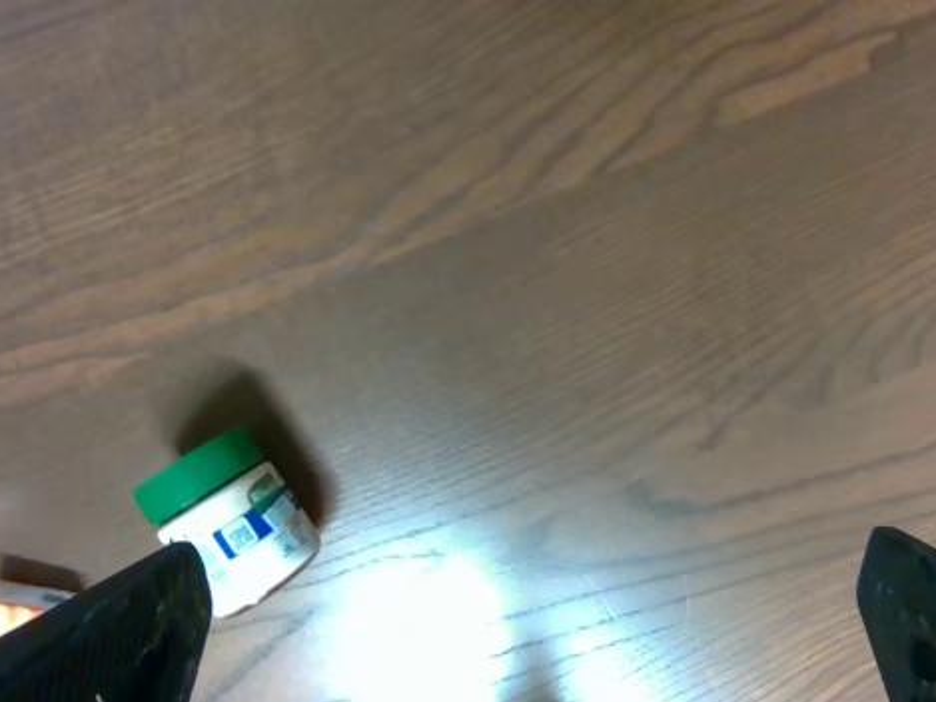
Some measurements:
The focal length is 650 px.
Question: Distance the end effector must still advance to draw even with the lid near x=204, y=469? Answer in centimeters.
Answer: 21 cm.

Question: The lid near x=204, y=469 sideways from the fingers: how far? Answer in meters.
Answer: Left by 0.17 m.

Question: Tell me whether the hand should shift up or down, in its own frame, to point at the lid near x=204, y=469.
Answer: Down.

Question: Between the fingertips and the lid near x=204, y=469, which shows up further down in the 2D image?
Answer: The fingertips.

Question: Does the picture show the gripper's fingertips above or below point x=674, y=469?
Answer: Below.

